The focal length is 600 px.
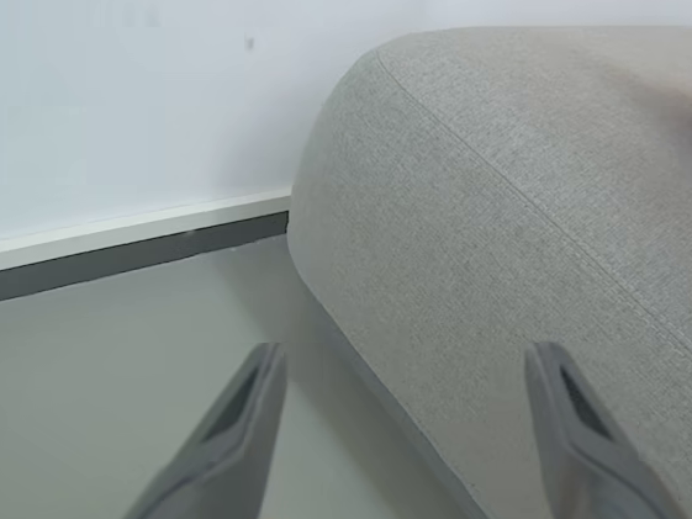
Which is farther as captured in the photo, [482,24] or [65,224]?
[482,24]

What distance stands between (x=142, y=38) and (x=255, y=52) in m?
0.108

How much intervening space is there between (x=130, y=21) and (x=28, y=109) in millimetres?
108

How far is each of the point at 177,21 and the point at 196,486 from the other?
20.71 inches

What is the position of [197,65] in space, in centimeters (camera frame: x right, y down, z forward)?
(-12.9, -17.3, 57.4)

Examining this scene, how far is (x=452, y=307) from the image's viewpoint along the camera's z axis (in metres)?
0.420

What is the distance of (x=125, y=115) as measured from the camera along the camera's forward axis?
1.850 ft

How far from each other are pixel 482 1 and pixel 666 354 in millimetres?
530

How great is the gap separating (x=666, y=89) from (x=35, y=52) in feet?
1.681

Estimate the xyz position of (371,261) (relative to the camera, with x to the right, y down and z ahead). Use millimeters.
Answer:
(23, 2, 479)

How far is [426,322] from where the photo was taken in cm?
44.3

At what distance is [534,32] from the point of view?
556 millimetres

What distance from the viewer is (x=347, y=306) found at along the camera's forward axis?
0.516m

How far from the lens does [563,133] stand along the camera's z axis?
1.369 ft

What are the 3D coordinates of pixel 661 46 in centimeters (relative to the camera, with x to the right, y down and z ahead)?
(32.3, -21.8, 60.0)

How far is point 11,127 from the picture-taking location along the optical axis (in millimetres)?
516

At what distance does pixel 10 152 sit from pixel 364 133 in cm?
29.6

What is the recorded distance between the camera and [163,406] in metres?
0.565

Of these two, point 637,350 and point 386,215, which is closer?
point 637,350

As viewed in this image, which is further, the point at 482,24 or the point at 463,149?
the point at 482,24

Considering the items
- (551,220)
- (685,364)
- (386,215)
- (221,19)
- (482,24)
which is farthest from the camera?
(482,24)

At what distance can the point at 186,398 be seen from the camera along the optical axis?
0.576 m

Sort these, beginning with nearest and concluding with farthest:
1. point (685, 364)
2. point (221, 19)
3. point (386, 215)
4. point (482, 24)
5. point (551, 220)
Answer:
point (685, 364) → point (551, 220) → point (386, 215) → point (221, 19) → point (482, 24)
